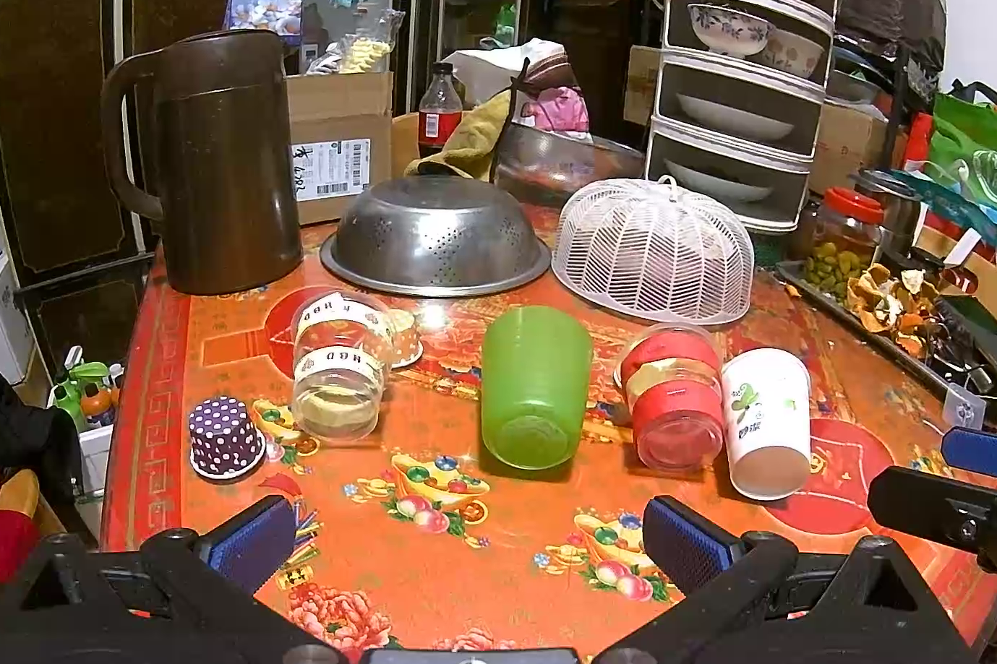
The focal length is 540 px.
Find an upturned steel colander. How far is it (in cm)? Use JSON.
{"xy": [436, 238], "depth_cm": 49.3}
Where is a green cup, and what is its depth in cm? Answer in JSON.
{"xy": [535, 386], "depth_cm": 28.6}
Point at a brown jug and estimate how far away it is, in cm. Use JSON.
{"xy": [215, 162], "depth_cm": 42.6}
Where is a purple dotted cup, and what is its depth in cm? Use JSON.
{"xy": [224, 436], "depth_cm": 27.8}
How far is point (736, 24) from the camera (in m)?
0.448
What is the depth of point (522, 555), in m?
0.263
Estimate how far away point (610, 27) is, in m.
1.149
